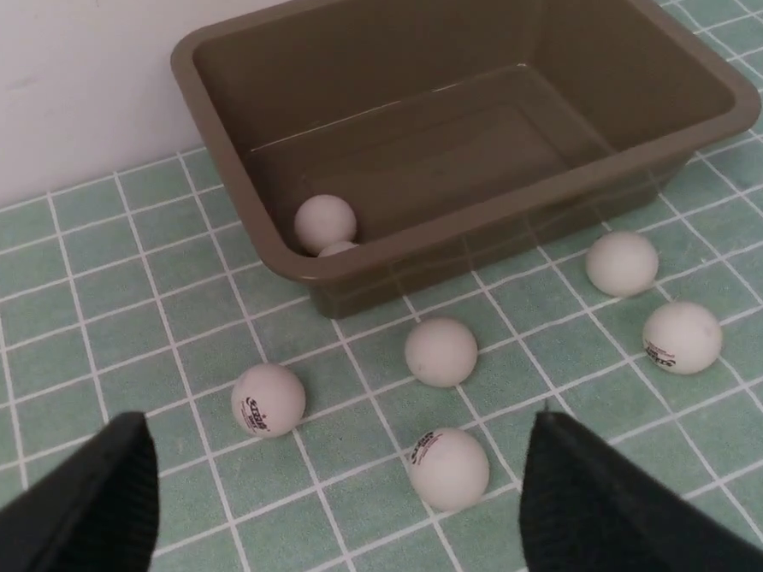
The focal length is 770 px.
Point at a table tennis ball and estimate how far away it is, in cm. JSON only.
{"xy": [451, 470], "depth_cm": 37.2}
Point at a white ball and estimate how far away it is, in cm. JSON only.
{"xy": [683, 333], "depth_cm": 41.2}
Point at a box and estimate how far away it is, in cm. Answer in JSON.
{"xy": [474, 91], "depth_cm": 59.6}
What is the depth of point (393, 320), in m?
0.471
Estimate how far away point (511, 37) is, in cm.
59.4
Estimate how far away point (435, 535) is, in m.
0.388
